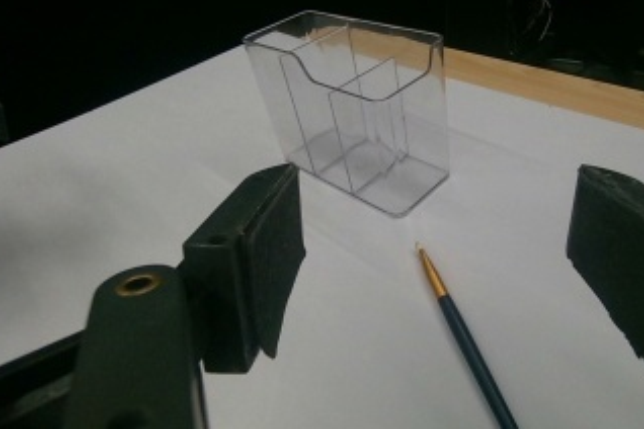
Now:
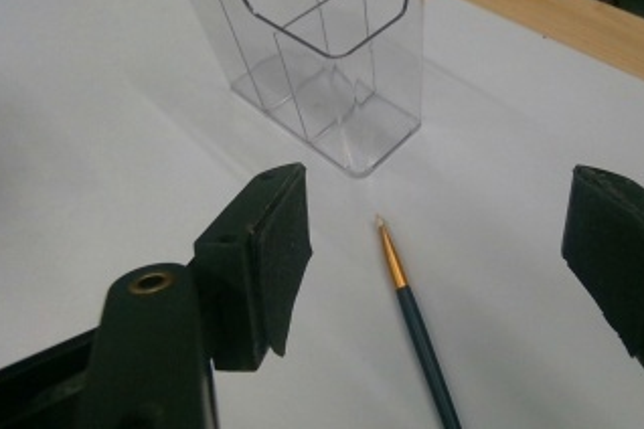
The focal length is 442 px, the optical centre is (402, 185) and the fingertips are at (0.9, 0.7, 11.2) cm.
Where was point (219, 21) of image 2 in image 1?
[283, 98]
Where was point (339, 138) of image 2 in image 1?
[379, 189]
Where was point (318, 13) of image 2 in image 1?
[361, 81]
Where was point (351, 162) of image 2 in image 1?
[390, 206]
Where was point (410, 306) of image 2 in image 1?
[452, 312]
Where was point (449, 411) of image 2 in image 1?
[499, 404]
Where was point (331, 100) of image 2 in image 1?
[372, 162]
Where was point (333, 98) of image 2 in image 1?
[374, 160]
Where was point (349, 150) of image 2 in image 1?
[388, 197]
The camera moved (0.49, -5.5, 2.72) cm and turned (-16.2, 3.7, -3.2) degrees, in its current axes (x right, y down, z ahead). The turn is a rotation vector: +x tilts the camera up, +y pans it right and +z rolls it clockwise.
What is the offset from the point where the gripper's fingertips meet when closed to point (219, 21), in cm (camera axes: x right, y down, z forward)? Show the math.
In image 1: (283, 98)
Lens distortion: small
Corrected for the turn = (283, 98) rotated by (16.2, -3.7, 3.2) degrees = (246, -56)
Disparity in y = -56 - 21 = -77 px
Pixels from centre = -56 - 185 = -241 px
Depth = (focal length * move down - pixels from centre * move ahead) / disparity = (442 * (-5.5) - (-241) * 2.72) / (-77) = (-2431 - (-655.52)) / (-77) = -1775.48 / (-77) = 23.1 cm
Right of the camera ≈ -9.6 cm
Down from the camera ≈ -8.7 cm
From the fingertips = (right, down, depth) - fingertips = (-9.6, -8.7, 23.1) - (0.9, 0.7, 11.2) = (-10.5, -9.4, 11.9) cm
If I closed now, would that point be between the fingertips? no
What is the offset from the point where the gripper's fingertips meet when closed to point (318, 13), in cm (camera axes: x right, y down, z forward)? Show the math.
In image 1: (361, 81)
Lens distortion: small
Corrected for the turn = (361, 81) rotated by (16.2, -3.7, 3.2) degrees = (336, -69)
Disparity in y = -69 - 13 = -82 px
Pixels from centre = -69 - 185 = -254 px
Depth = (focal length * move down - pixels from centre * move ahead) / disparity = (442 * (-5.5) - (-254) * 2.72) / (-82) = (-2431 - (-690.88)) / (-82) = -1740.12 / (-82) = 21.2 cm
Right of the camera = (x - centre x) * depth / focal length = (318 - 402) * 21.2 / 442 = -4.0 cm
Down from the camera = (y - centre y) * depth / focal length = (13 - 185) * 21.2 / 442 = -8.2 cm
From the fingertips = (right, down, depth) - fingertips = (-4.0, -8.2, 21.2) - (0.9, 0.7, 11.2) = (-4.9, -8.9, 10.0) cm
If I closed now, would that point be between the fingertips? no
